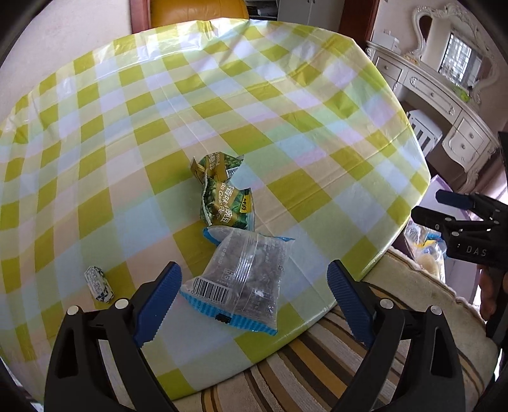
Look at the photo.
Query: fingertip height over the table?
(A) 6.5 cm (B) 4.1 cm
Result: B
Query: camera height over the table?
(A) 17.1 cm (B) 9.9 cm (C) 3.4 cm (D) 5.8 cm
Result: A
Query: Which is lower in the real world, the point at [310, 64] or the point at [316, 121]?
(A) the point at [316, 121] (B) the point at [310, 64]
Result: A
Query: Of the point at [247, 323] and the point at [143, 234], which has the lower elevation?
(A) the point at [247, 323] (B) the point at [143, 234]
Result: B
